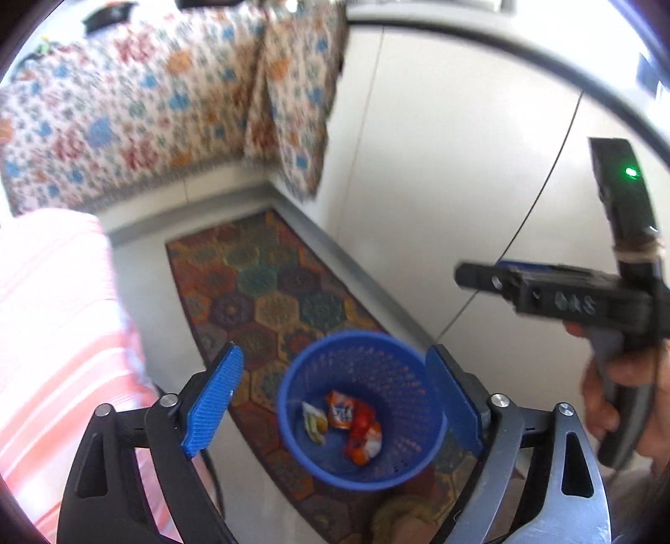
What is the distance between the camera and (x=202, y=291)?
0.71m

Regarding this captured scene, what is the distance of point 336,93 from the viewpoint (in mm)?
554

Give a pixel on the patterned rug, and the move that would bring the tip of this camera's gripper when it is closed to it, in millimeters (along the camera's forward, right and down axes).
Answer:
[268, 293], offset (620, -189, 10)

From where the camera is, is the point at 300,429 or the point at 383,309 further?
the point at 383,309

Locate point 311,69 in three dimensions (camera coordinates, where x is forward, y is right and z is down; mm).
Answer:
(522, -56, -550)

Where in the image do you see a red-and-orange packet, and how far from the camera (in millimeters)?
[365, 437], 443 millimeters

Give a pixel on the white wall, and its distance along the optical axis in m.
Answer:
[440, 167], 0.431 m

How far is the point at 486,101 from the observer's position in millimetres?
300

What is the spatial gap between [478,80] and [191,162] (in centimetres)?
86.1

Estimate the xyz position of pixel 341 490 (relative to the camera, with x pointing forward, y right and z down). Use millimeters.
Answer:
(399, 18, 434)

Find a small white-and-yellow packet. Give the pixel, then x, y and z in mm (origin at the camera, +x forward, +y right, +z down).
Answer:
(314,423), at (449, -35, 283)

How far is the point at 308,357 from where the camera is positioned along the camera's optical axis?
38.3 cm

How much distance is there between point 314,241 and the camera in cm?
93.1

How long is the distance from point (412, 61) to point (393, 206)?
334mm

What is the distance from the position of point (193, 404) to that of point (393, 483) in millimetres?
316

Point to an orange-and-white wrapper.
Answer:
(341, 411)

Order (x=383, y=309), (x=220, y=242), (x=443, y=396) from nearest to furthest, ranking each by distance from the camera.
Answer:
(x=443, y=396), (x=383, y=309), (x=220, y=242)

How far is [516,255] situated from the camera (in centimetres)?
36.5

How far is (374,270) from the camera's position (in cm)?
69.4

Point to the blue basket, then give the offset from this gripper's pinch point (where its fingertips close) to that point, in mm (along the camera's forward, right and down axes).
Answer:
[362, 411], offset (341, 59, 235)

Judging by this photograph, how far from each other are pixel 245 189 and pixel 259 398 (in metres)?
0.81

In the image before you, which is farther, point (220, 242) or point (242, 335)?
point (220, 242)

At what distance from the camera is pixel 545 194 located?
0.29 metres
